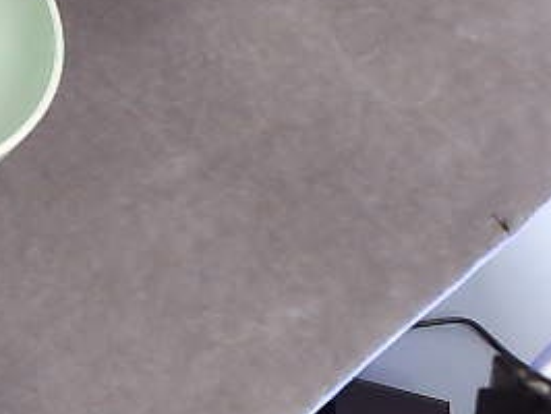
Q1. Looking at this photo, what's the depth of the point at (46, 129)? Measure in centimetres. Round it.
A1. ~38 centimeters.

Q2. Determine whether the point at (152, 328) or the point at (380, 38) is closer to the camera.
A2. The point at (152, 328).

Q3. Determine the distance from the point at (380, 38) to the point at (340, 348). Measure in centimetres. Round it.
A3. ~19 centimeters.

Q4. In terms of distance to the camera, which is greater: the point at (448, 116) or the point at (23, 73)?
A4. The point at (448, 116).

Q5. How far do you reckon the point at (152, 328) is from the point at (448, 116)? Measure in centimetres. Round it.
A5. ~21 centimeters.

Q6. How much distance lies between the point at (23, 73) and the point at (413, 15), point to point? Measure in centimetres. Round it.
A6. ~25 centimeters.

